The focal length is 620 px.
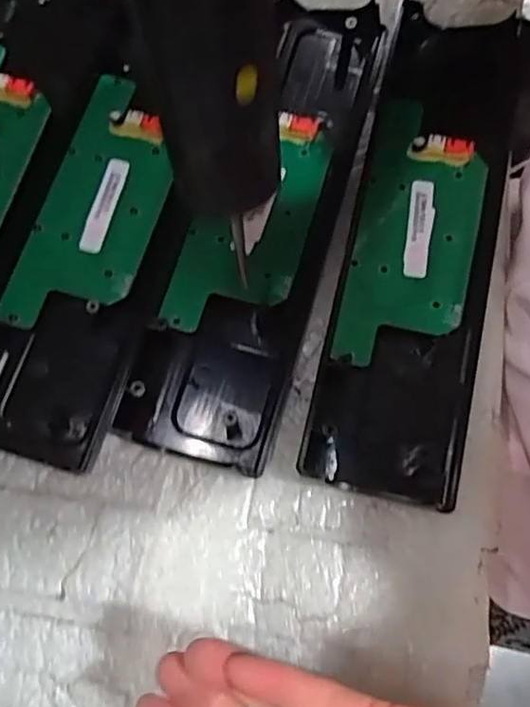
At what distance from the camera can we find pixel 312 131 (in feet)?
1.01

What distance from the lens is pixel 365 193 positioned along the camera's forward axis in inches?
11.93

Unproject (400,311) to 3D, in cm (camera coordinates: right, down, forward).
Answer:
(6.1, -1.8, 28.4)

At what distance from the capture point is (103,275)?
0.29 metres

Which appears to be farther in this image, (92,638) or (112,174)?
(112,174)

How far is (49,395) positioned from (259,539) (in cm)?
11.3

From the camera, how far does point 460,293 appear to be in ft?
0.94

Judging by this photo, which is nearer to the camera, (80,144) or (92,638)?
(92,638)

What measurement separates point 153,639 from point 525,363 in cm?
20.7

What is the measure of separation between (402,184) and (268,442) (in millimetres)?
140

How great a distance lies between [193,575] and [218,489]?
0.123 ft

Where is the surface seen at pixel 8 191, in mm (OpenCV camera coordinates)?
(-122, -76, 295)

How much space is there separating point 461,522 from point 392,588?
0.04 meters

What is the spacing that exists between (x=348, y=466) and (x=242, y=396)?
57mm

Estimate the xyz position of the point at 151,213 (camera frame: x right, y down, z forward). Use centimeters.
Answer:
(-5.5, -6.5, 29.8)

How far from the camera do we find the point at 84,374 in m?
0.28

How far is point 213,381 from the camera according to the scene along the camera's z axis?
0.28 metres

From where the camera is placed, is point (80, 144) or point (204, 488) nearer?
point (204, 488)

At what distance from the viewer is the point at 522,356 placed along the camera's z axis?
0.957 ft

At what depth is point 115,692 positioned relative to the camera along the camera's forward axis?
240 mm

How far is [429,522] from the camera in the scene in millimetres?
266
